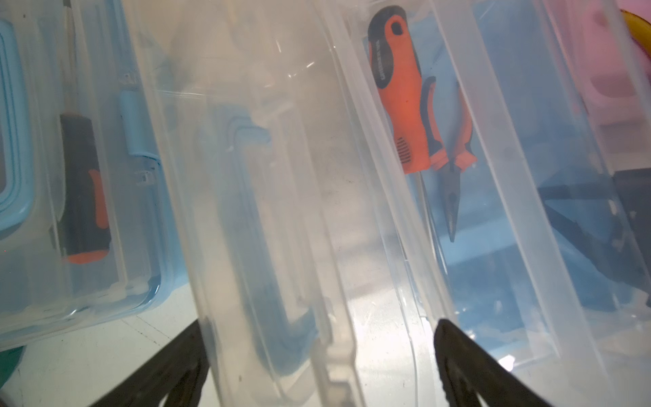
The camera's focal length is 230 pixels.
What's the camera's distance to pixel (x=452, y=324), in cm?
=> 8.8
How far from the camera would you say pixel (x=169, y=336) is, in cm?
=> 24.3
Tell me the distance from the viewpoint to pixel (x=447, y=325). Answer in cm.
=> 8.8
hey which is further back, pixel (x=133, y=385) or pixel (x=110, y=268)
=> pixel (x=110, y=268)
